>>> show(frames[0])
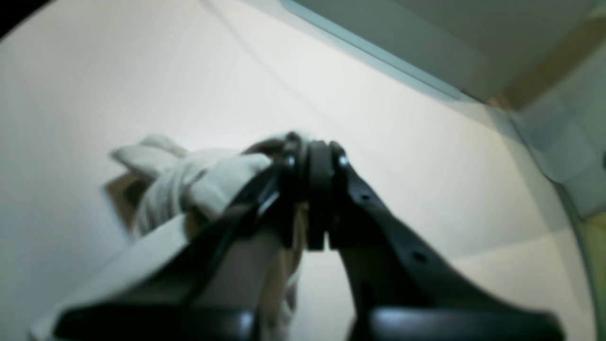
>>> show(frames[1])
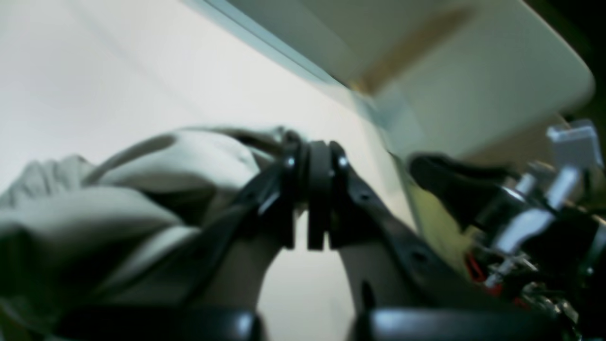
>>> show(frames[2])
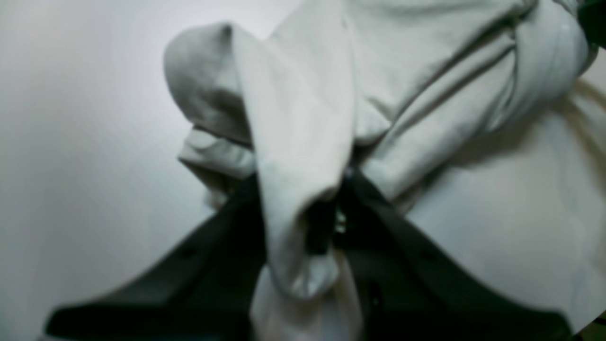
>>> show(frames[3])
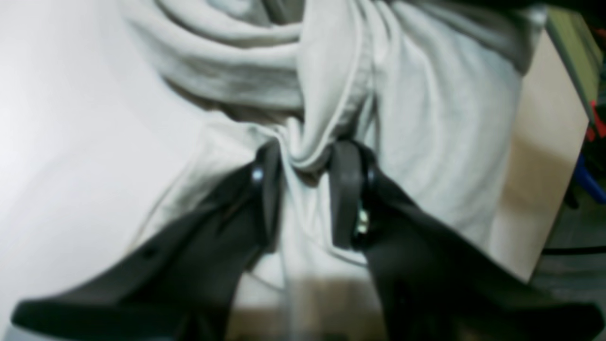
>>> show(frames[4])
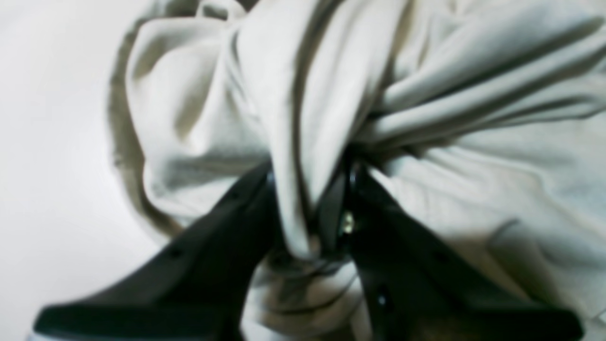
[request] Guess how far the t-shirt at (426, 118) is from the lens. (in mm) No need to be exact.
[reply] Approximately 105mm.
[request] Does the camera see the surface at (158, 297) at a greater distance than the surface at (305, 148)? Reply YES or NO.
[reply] NO.
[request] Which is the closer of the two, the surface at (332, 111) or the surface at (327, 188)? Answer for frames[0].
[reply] The surface at (327, 188).
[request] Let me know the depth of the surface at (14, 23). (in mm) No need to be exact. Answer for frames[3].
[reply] Approximately 82mm.
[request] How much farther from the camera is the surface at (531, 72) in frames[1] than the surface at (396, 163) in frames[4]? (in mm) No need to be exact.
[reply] 514mm.
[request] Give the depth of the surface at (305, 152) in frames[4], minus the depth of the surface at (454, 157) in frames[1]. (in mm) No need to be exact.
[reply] -628mm.
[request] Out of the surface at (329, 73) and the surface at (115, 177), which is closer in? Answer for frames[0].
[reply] The surface at (115, 177).
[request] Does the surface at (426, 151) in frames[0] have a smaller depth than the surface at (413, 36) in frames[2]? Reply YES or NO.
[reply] NO.
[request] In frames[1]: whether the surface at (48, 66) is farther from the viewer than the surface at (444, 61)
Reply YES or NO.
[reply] NO.
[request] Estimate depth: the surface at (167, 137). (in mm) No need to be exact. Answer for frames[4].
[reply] Approximately 108mm.
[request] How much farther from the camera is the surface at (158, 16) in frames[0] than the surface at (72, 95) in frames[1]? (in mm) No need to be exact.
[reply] 160mm.
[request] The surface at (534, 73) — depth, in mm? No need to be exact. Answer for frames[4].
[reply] Approximately 103mm.
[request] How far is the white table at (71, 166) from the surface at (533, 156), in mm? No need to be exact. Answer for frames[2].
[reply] Approximately 297mm.
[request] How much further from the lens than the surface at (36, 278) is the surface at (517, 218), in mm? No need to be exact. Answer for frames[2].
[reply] Approximately 40mm.
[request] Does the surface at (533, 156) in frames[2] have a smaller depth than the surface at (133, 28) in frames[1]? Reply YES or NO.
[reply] YES.
